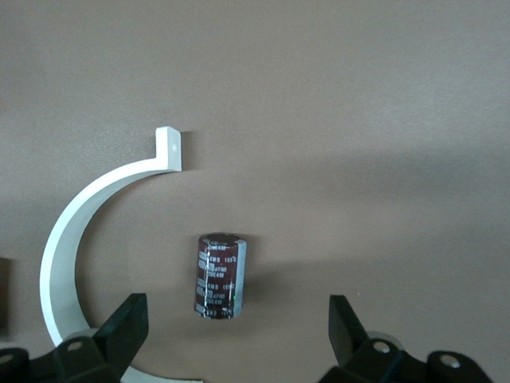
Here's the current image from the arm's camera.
Q: I'm curious how wide the cylindrical capacitor is. I need it in millimeters.
A: About 28 mm, judging by the image.
Q: depth from camera for the cylindrical capacitor
I need it in millimeters.
A: Looks like 179 mm.
Q: Could you tell me how long the cylindrical capacitor is in the real world, in millimeters?
A: I'd put the cylindrical capacitor at 50 mm.
